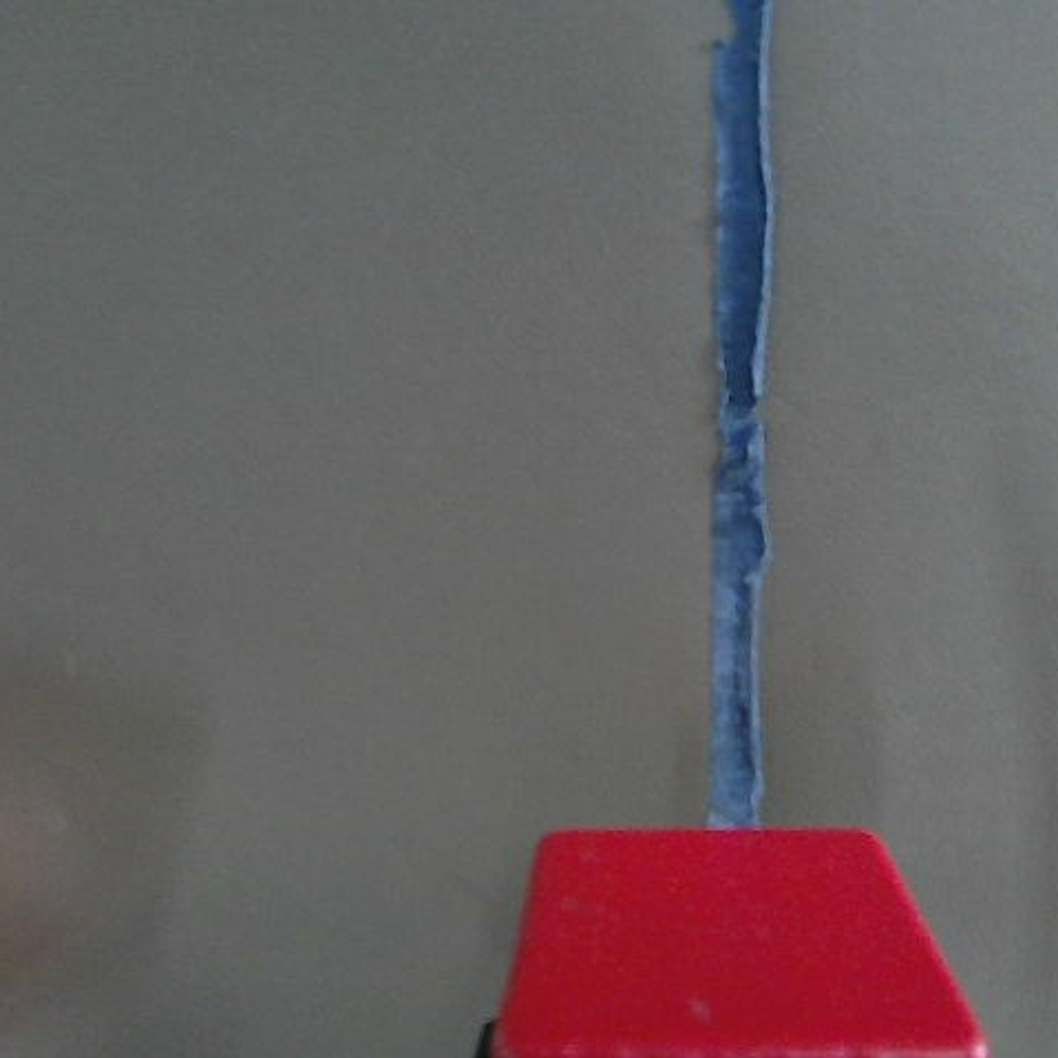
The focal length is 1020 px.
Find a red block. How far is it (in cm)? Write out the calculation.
Pixel: (685, 944)
Endpoints: (520, 945), (935, 945)
Size in the image = 935 - 520 = 415 px
Real size ≈ 4.1 cm
Depth = focal length × real size / size in the image = 1020 × 4.1 / 415 = 10.1 cm
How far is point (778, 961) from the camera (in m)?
0.098
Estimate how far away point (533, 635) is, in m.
0.167
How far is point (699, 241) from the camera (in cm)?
16.0
